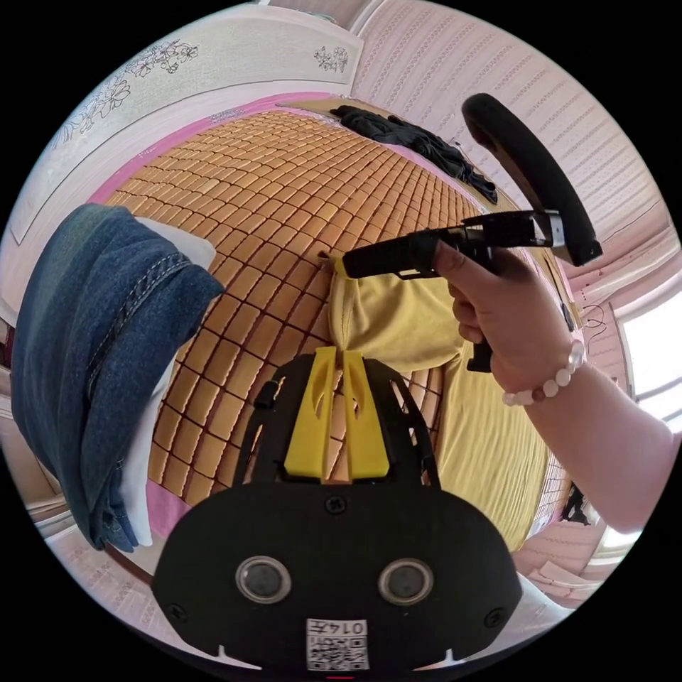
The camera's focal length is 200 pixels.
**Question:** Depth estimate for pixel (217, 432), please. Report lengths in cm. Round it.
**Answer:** 15 cm

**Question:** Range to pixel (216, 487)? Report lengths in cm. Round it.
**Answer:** 14 cm

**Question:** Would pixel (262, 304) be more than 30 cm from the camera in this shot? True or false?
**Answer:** false

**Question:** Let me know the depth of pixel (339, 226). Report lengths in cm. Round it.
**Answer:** 26 cm

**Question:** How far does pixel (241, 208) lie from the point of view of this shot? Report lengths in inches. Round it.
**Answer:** 8 in

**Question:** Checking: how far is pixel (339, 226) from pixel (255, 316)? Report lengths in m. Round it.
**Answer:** 0.18 m

